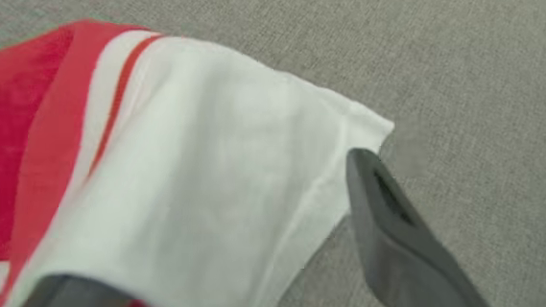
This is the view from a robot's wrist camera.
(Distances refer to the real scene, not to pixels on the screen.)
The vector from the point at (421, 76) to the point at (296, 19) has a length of 2.7 inches.
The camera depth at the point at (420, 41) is 9.8 inches.
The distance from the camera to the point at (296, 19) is 9.2 inches.
